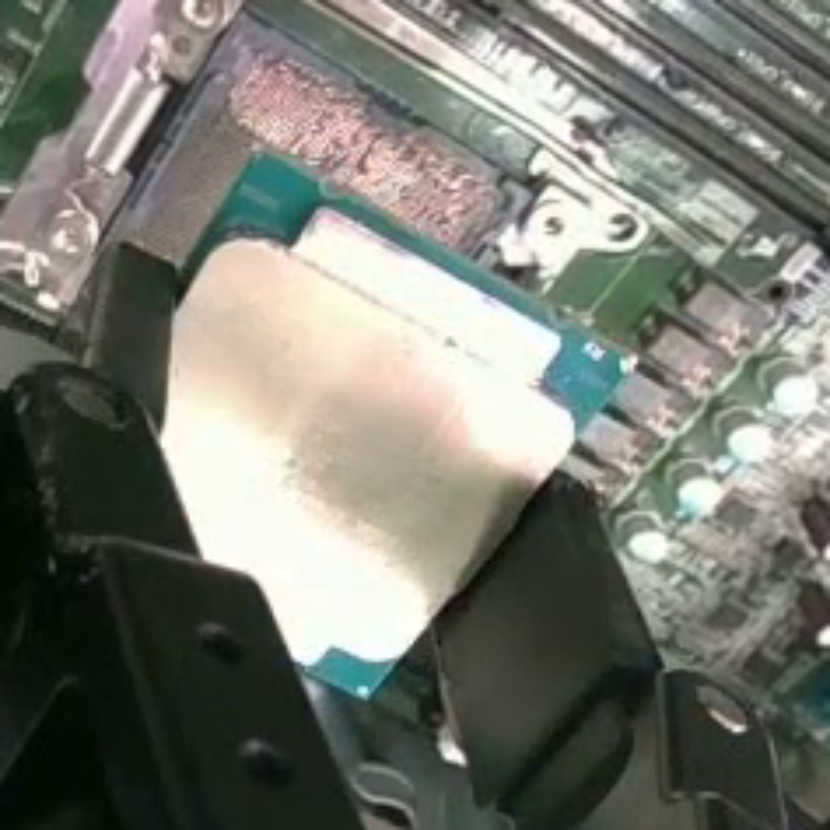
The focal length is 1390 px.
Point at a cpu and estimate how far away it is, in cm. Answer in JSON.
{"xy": [351, 453], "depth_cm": 14.4}
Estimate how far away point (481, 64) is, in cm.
22.9
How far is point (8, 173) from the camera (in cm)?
24.5
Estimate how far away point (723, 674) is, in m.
0.30
